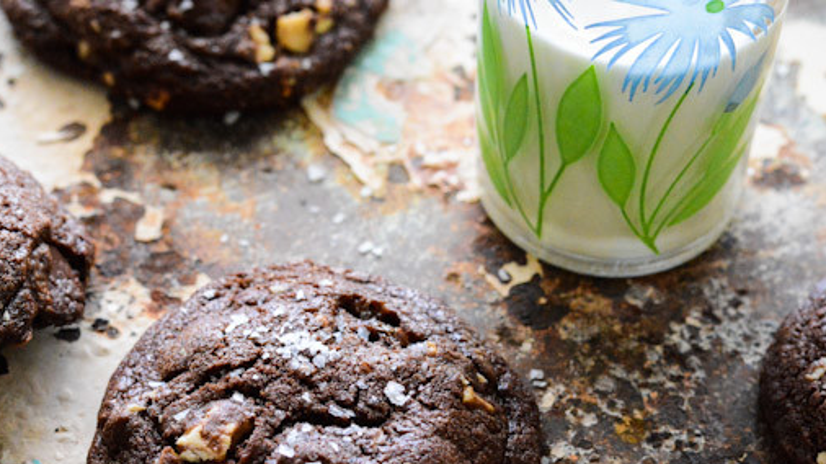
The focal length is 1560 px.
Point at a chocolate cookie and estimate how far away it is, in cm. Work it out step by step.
Pixel: (314, 453)
Opposite edges: (88, 453), (536, 453)
Span in the image = 536 - 88 = 448 px
Physical span ≈ 8.8 cm
Distance = focal length × physical span / span in the image = 1560 × 8.8 / 448 = 30.6 cm
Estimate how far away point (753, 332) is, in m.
0.349
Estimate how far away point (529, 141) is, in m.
0.333
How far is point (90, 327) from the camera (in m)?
0.346
